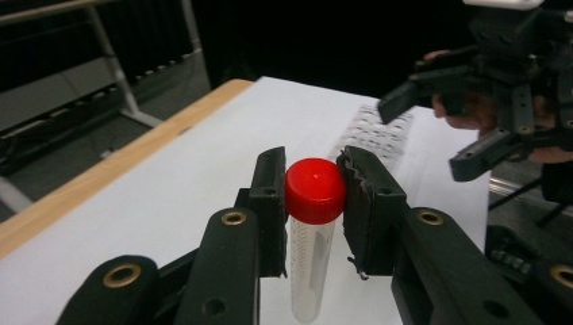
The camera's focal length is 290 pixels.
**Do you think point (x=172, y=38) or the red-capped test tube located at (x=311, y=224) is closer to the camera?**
The nearer to the camera, of point (x=172, y=38) and the red-capped test tube located at (x=311, y=224), is the red-capped test tube located at (x=311, y=224).

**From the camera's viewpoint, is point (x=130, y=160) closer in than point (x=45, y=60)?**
Yep.

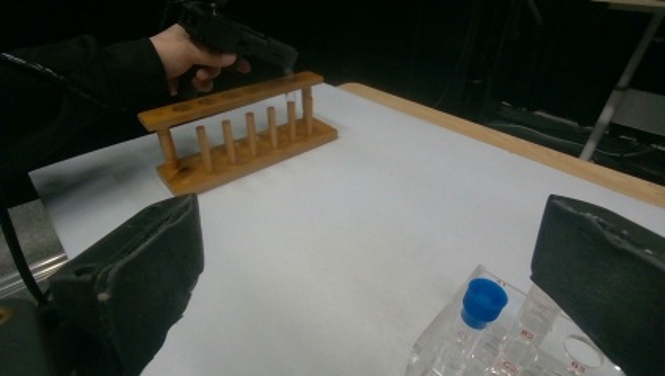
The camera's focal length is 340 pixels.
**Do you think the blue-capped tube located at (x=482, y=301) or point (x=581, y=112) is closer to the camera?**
The nearer to the camera, of the blue-capped tube located at (x=482, y=301) and point (x=581, y=112), is the blue-capped tube located at (x=482, y=301).

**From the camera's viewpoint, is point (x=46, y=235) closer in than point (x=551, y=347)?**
Nope.

